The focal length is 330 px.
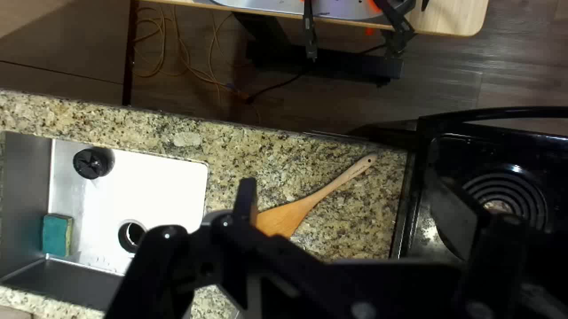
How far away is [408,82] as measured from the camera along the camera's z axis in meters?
1.41

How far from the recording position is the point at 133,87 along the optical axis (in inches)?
64.79

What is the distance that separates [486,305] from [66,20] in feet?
5.07

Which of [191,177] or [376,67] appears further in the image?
[376,67]

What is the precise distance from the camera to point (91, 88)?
143.1cm

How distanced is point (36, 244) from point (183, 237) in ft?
3.62

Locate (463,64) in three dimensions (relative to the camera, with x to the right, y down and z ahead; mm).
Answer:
(738, -400, 1359)

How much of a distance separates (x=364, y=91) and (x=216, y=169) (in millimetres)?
966

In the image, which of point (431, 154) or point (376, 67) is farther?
point (376, 67)

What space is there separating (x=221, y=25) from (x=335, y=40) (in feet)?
1.81

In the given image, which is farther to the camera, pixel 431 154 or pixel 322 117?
pixel 322 117

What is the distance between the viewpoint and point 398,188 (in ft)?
2.06

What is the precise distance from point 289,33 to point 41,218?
1.14 m

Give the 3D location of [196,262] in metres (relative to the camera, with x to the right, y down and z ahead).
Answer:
(-0.030, 0.035, 0.111)

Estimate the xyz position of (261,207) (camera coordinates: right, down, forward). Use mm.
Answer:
(-51, 98, 678)

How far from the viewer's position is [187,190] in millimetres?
861

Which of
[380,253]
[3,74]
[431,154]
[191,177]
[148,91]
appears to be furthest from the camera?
[148,91]

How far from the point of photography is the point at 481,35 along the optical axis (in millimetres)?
1342

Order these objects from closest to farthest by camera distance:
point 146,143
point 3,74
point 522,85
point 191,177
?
point 146,143 < point 191,177 < point 3,74 < point 522,85

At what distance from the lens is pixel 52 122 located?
750 millimetres

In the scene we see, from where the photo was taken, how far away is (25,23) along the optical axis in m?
1.07

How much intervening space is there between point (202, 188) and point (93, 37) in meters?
0.98

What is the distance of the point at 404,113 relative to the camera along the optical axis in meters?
1.43
